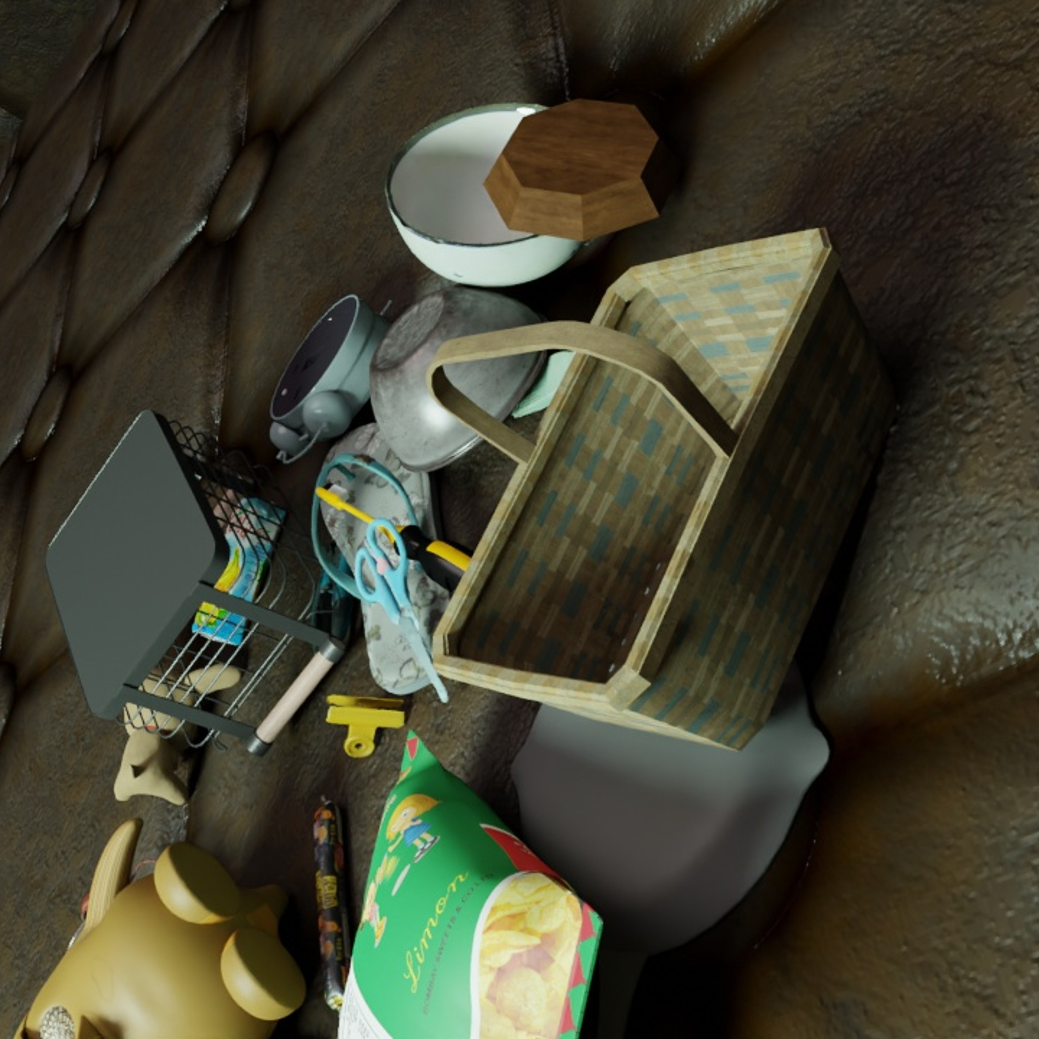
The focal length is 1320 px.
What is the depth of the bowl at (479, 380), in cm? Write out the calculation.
Edges: (385, 444), (525, 305)
Actual span across the line of sight ≈ 13.8 cm
Apparent span = √((525 - 385)² + (444 - 305)²) = 197 px
Distance = focal length · actual span / apparent span = 1320 · 13.8 / 197 = 92.5 cm
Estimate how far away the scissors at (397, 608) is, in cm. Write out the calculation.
Edges: (364, 521), (413, 692)
Actual span across the line of sight ≈ 11.7 cm
Apparent span = √((413 - 364)² + (692 - 521)²) = 178 px
Distance = focal length · actual span / apparent span = 1320 · 11.7 / 178 = 86.8 cm
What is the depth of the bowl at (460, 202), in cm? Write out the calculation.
Edges: (456, 113), (503, 287)
Actual span across the line of sight ≈ 12.8 cm
Apparent span = √((503 - 456)² + (287 - 113)²) = 180 px
Distance = focal length · actual span / apparent span = 1320 · 12.8 / 180 = 93.9 cm
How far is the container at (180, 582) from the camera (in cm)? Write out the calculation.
Edges: (66, 517), (316, 690)
Actual span across the line of sight ≈ 23.2 cm
Apparent span = √((316 - 66)² + (690 - 517)²) = 304 px
Distance = focal length · actual span / apparent span = 1320 · 23.2 / 304 = 100.7 cm
